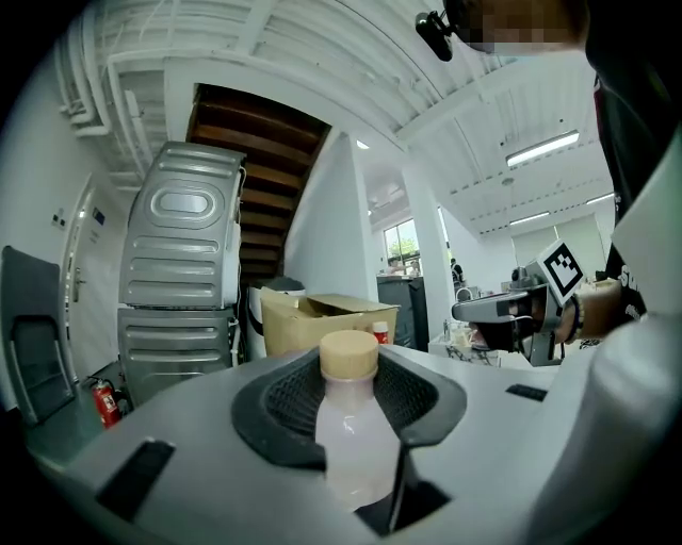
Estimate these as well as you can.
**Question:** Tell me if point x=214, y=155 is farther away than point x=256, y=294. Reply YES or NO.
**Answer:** NO

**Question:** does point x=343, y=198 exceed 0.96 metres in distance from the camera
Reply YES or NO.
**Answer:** YES

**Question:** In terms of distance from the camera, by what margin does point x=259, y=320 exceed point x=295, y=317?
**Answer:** 0.69 metres

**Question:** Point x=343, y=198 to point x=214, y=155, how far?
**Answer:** 0.98 metres

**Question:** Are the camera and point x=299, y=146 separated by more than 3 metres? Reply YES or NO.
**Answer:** NO

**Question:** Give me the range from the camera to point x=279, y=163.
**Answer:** 1.41 metres

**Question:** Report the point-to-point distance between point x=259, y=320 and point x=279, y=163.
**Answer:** 1.53 metres

